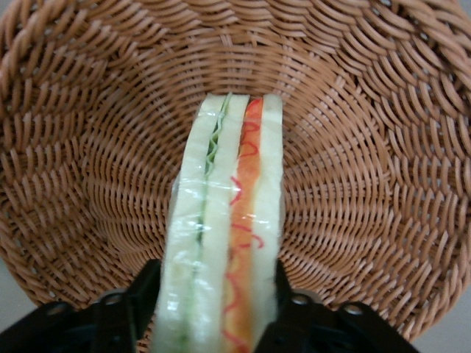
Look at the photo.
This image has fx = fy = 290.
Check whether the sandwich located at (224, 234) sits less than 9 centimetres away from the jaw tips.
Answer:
yes
